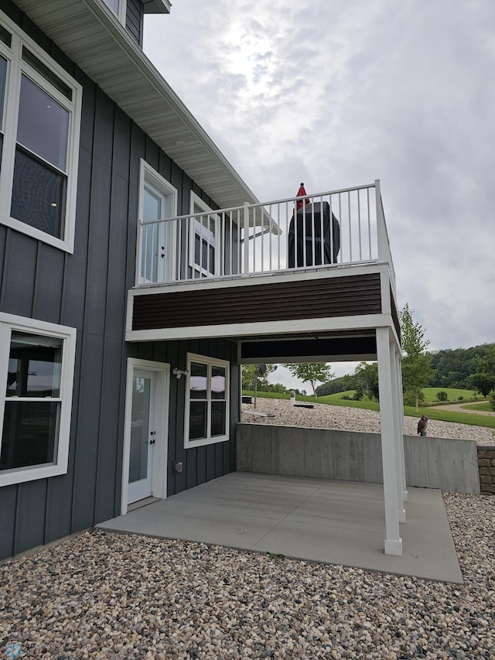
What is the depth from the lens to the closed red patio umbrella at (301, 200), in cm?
548.0
